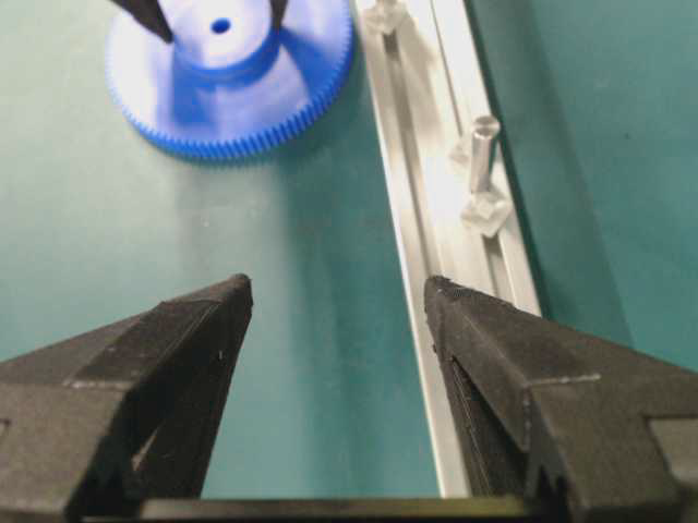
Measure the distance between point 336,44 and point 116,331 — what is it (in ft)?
1.06

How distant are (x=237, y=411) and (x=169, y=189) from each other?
0.13m

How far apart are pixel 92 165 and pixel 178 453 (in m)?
0.33

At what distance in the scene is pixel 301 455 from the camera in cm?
33.4

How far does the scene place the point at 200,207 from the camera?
39.1 centimetres

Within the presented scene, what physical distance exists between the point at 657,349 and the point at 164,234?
257 mm

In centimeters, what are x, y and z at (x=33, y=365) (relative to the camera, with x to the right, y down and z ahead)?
(-4.1, 1.2, 9.3)

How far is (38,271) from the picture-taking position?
1.280 ft

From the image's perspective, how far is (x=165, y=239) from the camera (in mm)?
387

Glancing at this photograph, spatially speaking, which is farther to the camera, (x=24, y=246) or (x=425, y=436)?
(x=24, y=246)

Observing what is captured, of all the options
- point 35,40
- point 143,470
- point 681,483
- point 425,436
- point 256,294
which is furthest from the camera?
point 35,40

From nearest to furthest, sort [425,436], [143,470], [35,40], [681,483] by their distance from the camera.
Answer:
[681,483], [143,470], [425,436], [35,40]

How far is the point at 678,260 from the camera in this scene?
34.2 centimetres

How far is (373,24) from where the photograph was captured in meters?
0.39

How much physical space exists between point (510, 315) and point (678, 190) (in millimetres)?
273

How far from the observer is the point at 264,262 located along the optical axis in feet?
1.22

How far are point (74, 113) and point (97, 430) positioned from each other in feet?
1.27

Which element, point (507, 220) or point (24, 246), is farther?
point (24, 246)

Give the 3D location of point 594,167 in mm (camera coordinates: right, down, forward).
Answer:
(129, -54, 365)

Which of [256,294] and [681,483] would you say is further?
[256,294]

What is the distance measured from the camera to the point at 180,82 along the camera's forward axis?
408 mm

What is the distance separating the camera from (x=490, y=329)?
120 mm

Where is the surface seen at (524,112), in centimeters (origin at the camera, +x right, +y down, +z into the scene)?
(9.7, -8.6, 38.2)
